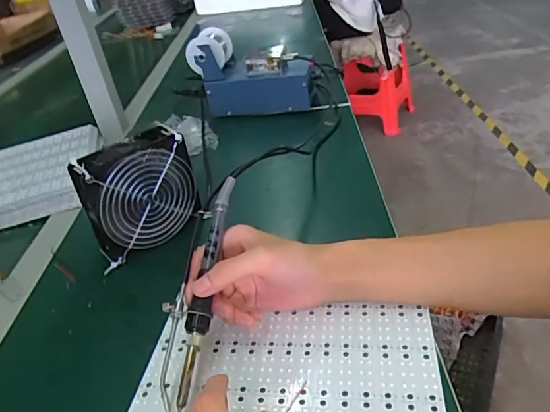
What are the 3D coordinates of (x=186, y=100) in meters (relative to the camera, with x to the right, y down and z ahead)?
(-0.161, -0.192, 0.866)

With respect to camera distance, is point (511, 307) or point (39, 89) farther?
point (39, 89)

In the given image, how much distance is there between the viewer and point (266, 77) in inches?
31.57

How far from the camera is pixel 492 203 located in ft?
6.164

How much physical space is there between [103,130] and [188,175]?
396 millimetres

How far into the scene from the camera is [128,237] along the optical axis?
522 millimetres

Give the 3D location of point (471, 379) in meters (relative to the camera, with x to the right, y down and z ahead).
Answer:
(0.484, 0.427, 1.175)

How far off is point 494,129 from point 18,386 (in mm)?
2437

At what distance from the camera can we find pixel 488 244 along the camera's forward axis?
39.3 cm

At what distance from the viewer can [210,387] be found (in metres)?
0.286

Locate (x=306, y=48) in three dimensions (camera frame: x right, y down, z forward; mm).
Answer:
(83, -408, 1236)

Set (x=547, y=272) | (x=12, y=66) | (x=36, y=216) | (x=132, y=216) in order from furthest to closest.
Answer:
(x=12, y=66) > (x=36, y=216) > (x=132, y=216) > (x=547, y=272)

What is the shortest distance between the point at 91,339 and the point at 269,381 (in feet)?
0.601

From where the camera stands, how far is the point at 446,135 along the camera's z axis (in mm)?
2320

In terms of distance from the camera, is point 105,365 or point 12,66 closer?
point 105,365

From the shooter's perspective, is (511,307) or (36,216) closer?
(511,307)

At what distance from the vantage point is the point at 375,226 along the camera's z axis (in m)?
0.691

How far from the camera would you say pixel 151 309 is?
47.8cm

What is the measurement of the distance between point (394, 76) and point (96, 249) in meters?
2.249

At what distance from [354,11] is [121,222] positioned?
2080mm

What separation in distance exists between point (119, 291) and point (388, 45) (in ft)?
7.066

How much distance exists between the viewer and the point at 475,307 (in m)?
0.408

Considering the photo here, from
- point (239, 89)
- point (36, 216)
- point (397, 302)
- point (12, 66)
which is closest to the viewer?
point (397, 302)
